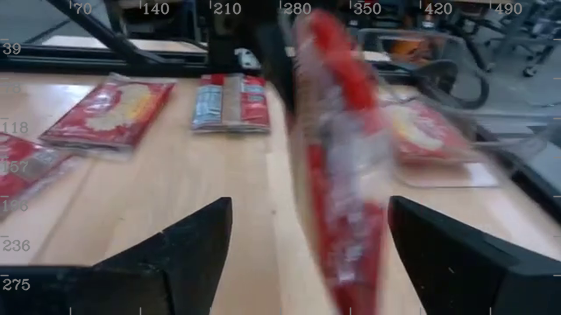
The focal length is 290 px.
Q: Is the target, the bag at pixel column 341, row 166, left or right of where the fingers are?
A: Compared with the jaws, the bag at pixel column 341, row 166 is off to the right.
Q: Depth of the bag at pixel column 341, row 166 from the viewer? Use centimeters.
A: The depth of the bag at pixel column 341, row 166 is 11 cm.
